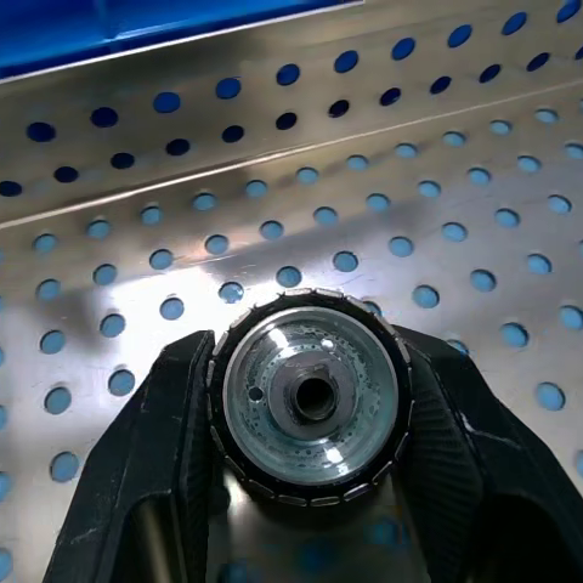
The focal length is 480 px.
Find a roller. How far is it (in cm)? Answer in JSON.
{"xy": [310, 395], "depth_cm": 8.4}
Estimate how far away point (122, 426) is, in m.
0.07
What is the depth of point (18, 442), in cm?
10.2
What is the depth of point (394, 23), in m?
0.11
